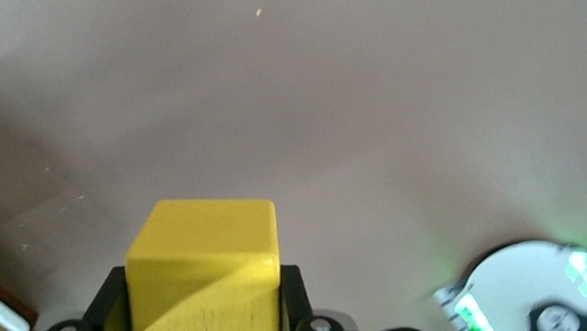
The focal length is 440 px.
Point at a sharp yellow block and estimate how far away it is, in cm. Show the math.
Position in the image: (202, 264)
Endpoints: (130, 294), (277, 294)
Size in the image = 277 − 130 = 147 px
True size ≈ 4.7 cm
Depth = focal length × true size / size in the image = 440 × 4.7 / 147 = 14.1 cm
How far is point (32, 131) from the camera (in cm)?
50.1
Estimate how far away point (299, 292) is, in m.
0.136
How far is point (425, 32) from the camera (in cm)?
45.6
